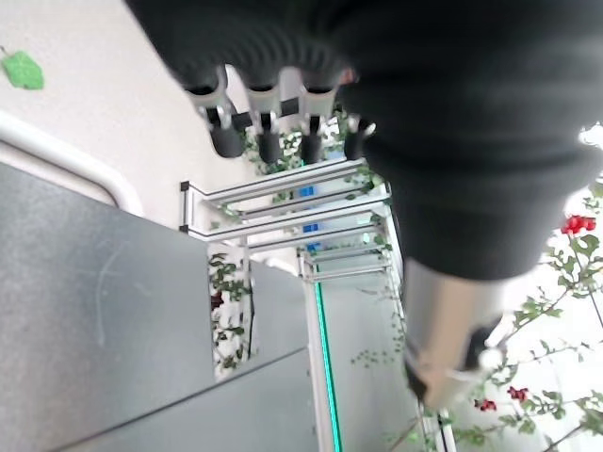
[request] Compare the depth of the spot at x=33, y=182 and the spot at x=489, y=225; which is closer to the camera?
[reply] The spot at x=489, y=225, it seems.
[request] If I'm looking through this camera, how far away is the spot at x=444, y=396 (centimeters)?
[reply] About 10.4cm.
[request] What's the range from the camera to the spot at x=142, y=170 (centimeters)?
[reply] Estimated at 77.2cm.
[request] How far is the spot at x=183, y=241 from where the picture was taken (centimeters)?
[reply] I'd estimate 26.1cm.
